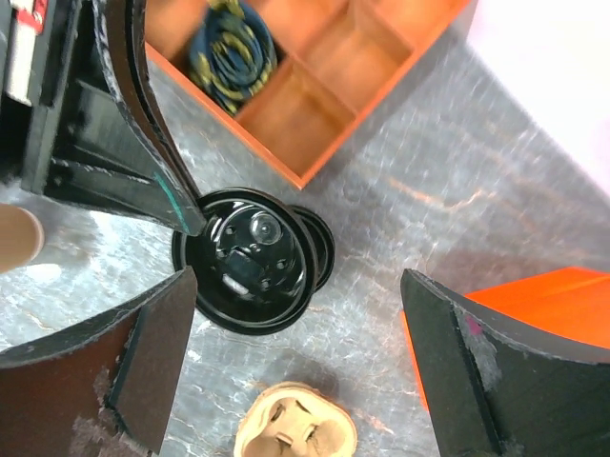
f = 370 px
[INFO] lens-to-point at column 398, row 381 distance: 419 mm
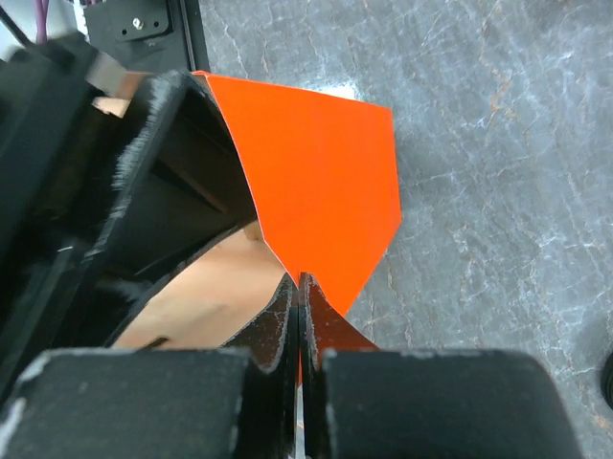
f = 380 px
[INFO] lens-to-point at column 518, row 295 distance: 403 mm
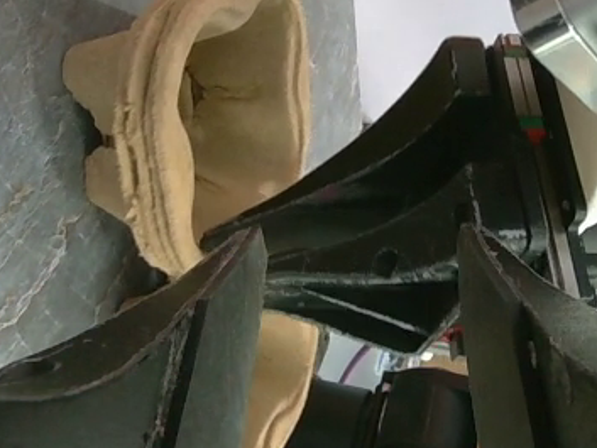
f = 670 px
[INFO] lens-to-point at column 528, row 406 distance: 86 mm
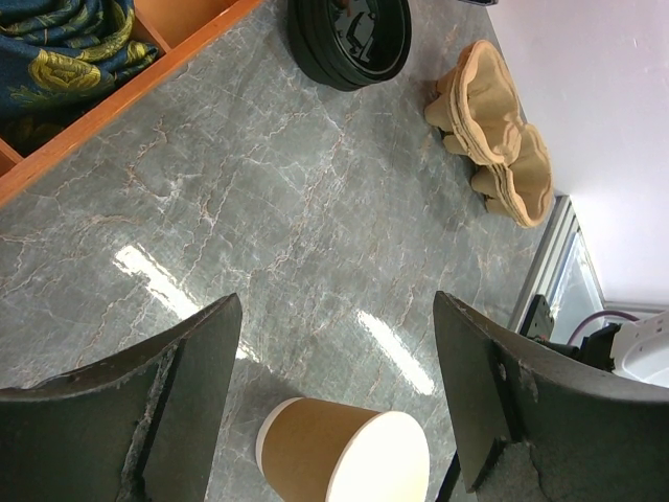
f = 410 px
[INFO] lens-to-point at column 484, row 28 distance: 512 mm
